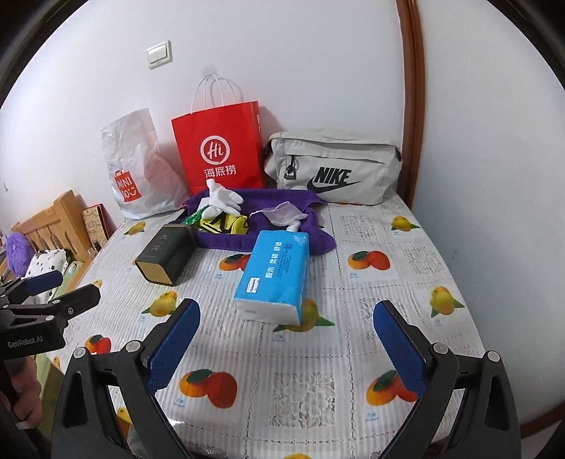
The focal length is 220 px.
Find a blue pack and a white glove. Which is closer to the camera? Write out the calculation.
Blue pack: pixel (269, 292), depth ≈ 28.4 cm
White glove: pixel (222, 200), depth ≈ 48.7 cm
Comparison: 28.4 < 48.7
Closer to the camera: blue pack
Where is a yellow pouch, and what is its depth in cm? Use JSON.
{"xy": [224, 224], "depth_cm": 47.7}
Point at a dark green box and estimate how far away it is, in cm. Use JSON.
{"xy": [161, 262], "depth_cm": 34.1}
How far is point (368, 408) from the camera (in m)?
0.19
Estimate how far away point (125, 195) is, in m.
0.51
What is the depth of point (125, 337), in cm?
27.5
